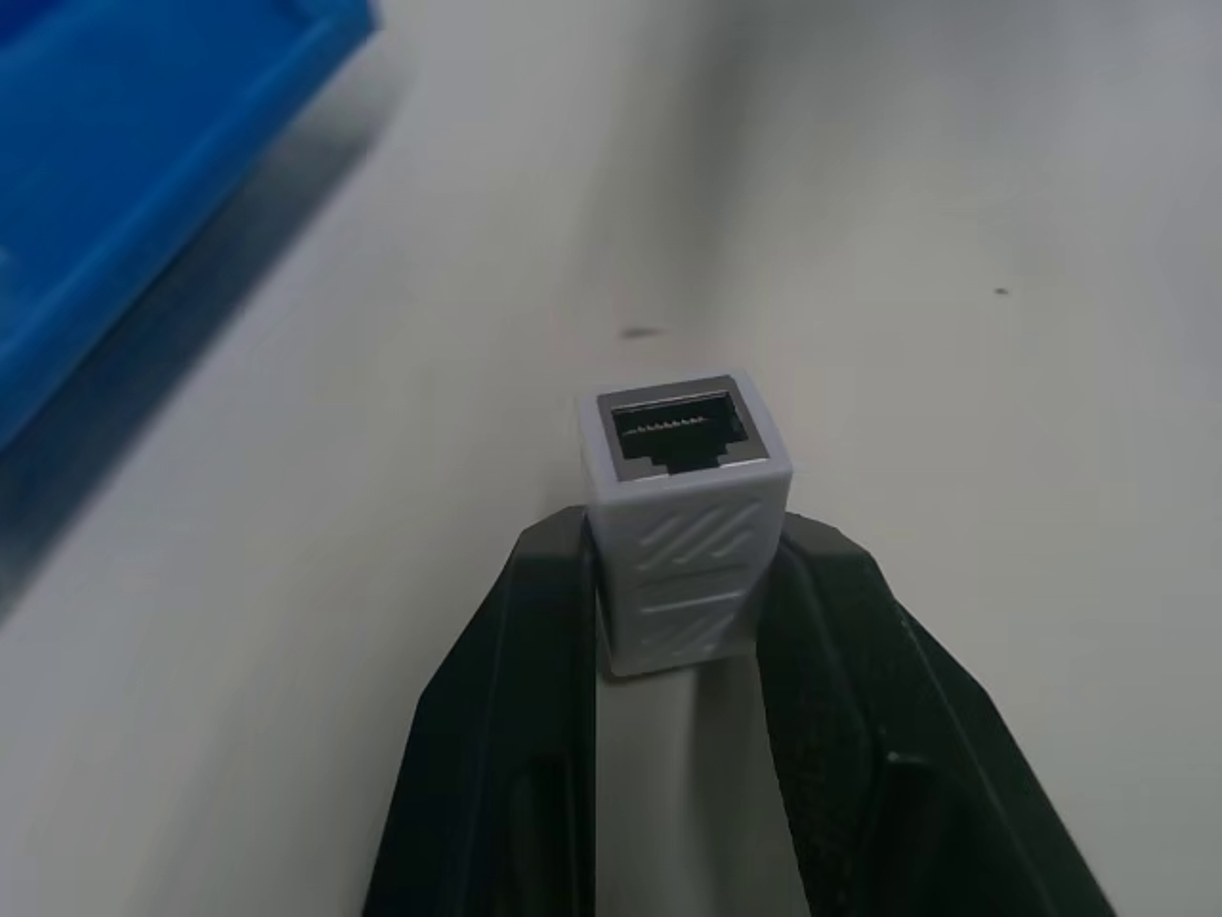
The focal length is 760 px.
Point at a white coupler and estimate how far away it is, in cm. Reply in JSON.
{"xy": [688, 507], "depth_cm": 7.9}
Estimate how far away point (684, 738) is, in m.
0.095
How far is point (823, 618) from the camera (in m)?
0.071
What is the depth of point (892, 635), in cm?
6.8
